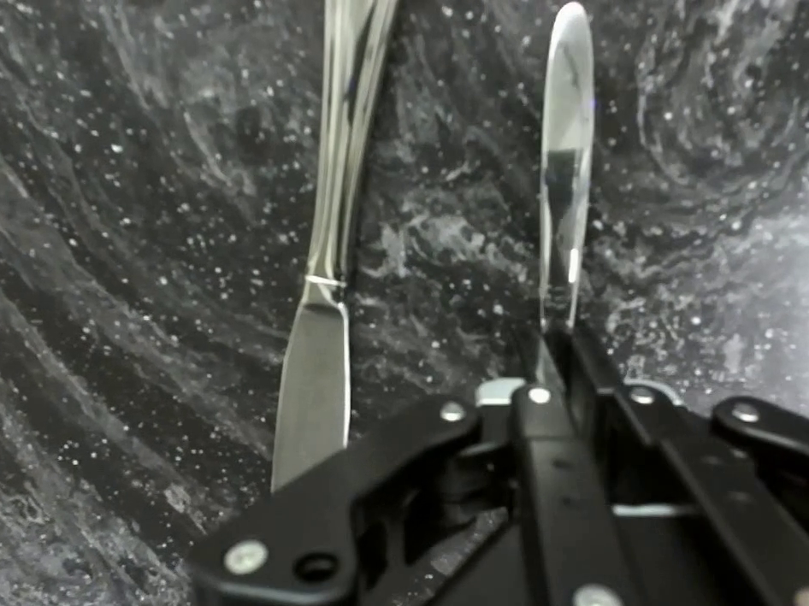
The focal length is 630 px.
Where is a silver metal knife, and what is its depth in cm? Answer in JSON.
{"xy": [570, 62], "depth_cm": 15.2}
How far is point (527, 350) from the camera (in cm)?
15.2
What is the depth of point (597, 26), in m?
0.149
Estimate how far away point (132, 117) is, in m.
0.161
